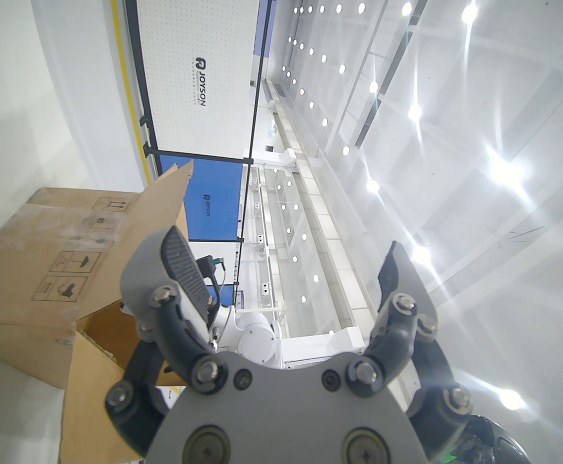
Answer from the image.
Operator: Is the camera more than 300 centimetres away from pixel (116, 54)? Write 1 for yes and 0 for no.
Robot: 0
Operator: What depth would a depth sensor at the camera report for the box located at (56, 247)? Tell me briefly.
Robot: The depth of the box located at (56, 247) is 26 centimetres.
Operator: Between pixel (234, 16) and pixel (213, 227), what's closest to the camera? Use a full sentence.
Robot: Weighing pixel (234, 16) against pixel (213, 227) for camera distance, the nearer is pixel (234, 16).
